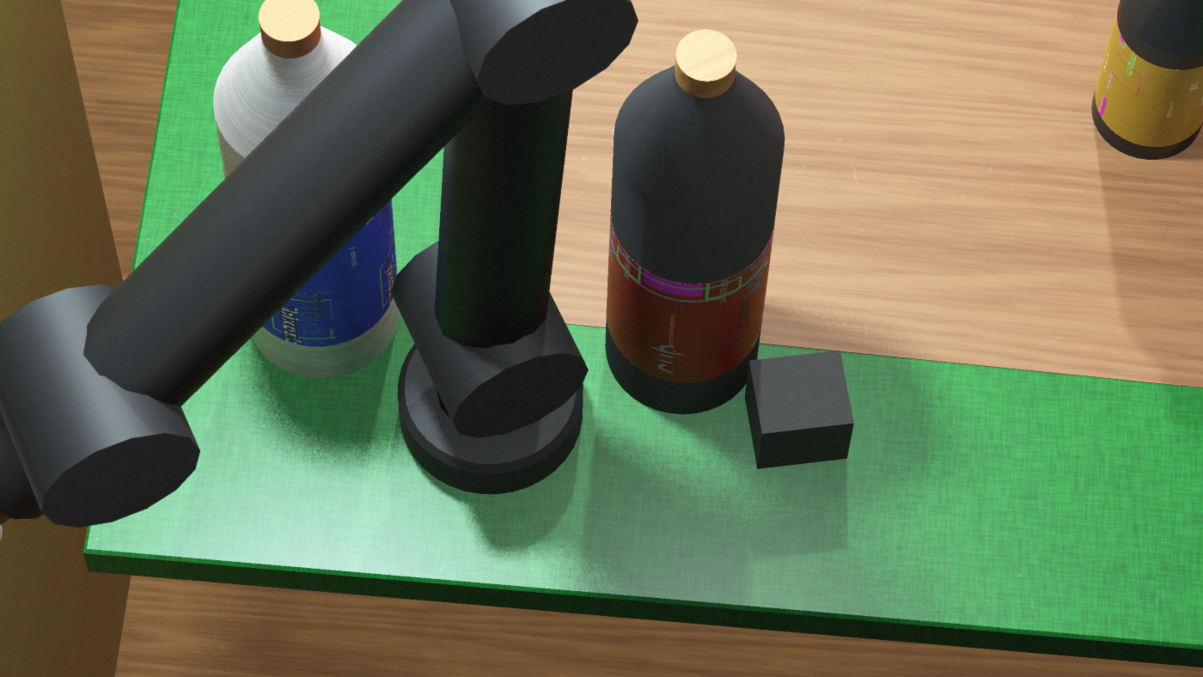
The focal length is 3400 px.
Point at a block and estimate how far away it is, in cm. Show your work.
Position in the image: (798, 409)
Edge pixels: (793, 356), (805, 463)
Span in pixels = √((805 − 793)² + (463 − 356)²) = 108 px
True span ≈ 6.3 cm
Depth = focal length × true span ÷ span in pixels = 3400 × 6.3 ÷ 108 = 198.3 cm
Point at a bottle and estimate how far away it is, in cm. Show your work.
Position in the image: (691, 228)
Edge pixels: (610, 217), (773, 225)
Span in pixels = √((773 − 610)² + (225 − 217)²) = 163 px
True span ≈ 8.6 cm
Depth = focal length × true span ÷ span in pixels = 3400 × 8.6 ÷ 163 = 179.4 cm
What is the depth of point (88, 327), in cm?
159.8
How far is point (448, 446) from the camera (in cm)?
188.4
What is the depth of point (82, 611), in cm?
267.0
